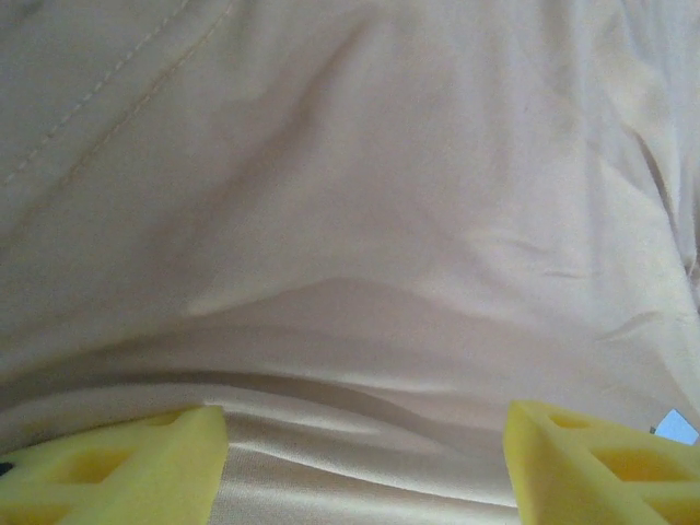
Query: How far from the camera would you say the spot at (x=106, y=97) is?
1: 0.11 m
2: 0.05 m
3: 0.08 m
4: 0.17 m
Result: 3
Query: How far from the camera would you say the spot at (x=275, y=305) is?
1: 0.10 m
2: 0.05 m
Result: 1
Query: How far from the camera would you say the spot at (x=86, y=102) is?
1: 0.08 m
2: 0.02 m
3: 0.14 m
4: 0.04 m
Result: 1
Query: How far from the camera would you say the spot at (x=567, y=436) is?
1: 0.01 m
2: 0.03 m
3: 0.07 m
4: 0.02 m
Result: 3
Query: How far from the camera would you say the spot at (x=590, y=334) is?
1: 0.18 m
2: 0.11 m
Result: 1
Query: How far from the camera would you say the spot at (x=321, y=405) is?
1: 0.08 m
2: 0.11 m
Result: 2
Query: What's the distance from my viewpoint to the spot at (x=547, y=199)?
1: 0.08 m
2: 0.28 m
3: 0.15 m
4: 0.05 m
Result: 3
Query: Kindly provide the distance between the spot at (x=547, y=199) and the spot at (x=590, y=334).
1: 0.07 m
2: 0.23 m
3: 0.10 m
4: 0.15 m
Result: 1
